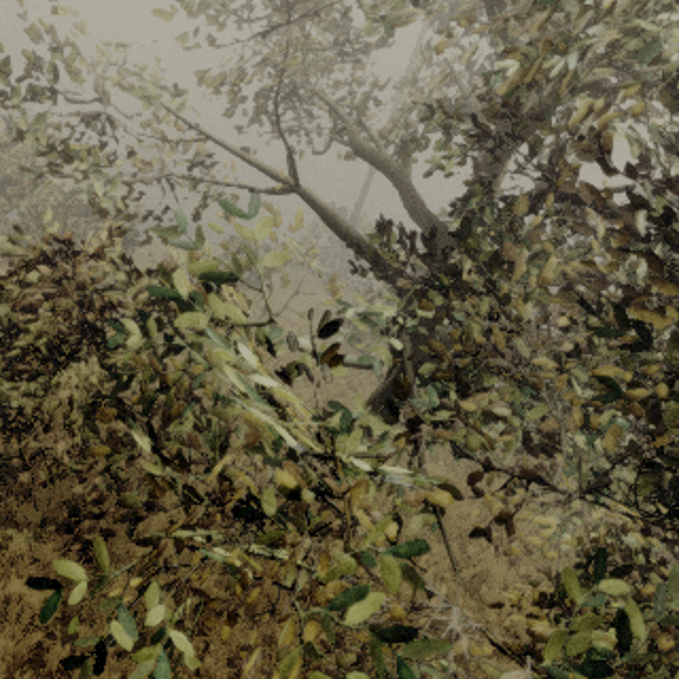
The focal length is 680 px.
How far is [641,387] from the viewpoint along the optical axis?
12.0ft

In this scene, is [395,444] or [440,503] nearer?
[440,503]

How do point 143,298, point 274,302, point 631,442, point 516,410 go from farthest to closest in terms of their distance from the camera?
1. point 274,302
2. point 143,298
3. point 516,410
4. point 631,442

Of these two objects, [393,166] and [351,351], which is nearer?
[393,166]

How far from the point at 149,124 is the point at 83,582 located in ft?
19.1

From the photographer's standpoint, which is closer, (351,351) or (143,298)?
(143,298)

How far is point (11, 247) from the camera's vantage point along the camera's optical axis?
5.67 m

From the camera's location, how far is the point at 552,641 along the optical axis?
3.37m

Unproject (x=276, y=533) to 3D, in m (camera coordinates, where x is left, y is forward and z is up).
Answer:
(0.33, 3.37, -0.93)

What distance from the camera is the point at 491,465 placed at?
474 centimetres

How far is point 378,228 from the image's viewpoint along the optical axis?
243 inches

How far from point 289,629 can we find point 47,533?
3874 mm

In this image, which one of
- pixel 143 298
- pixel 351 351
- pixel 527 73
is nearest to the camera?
pixel 527 73

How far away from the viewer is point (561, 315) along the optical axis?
511 cm

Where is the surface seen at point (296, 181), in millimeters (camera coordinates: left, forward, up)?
(499, 7204, 1713)

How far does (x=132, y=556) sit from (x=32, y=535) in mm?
947

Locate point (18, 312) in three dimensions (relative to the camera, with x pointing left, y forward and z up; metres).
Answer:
(2.89, 5.69, 0.24)

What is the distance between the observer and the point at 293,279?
27.7 m

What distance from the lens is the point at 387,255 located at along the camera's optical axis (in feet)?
20.5

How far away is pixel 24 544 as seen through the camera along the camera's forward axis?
5529mm

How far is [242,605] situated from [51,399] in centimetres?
271

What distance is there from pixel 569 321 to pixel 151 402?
9.71 ft
